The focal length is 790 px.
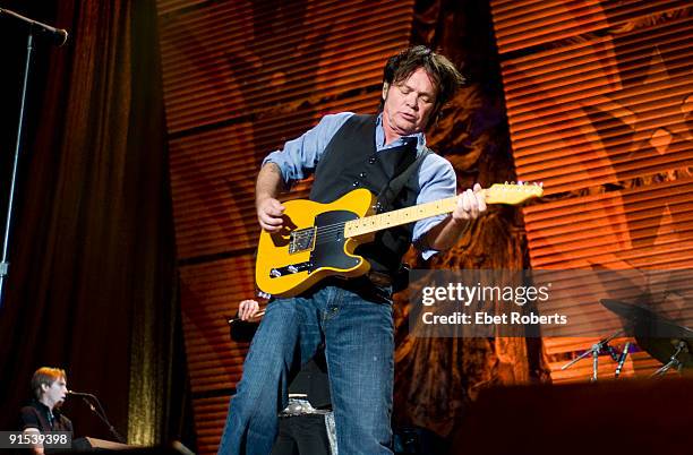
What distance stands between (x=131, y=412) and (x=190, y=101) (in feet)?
7.57

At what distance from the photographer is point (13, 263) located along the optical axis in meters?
5.55

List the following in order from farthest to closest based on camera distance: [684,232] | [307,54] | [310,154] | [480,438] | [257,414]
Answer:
[307,54] → [684,232] → [310,154] → [257,414] → [480,438]

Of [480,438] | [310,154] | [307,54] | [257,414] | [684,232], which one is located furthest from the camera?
[307,54]

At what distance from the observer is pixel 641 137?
14.9ft

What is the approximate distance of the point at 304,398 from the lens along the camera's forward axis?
9.96ft

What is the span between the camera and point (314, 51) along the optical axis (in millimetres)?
5520

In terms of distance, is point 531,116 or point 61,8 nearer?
point 531,116

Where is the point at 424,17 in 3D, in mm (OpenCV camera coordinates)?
(522, -1412, 5301)

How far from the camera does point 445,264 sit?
16.2ft

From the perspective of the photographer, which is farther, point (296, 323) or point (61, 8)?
point (61, 8)

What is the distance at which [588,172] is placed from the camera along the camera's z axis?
4.64 meters

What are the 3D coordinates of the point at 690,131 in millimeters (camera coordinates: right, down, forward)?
(1918, -534, 4398)

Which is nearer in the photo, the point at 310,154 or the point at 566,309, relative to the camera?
the point at 310,154

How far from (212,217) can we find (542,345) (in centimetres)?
249

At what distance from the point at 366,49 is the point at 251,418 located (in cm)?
339

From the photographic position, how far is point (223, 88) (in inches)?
228

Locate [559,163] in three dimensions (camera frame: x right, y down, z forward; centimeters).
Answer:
(128, -38, 471)

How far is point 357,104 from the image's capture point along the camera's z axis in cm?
530

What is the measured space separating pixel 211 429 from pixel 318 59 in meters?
2.68

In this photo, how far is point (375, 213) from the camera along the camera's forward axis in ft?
9.23

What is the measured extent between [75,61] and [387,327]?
4117 mm

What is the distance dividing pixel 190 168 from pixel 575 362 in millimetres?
3047
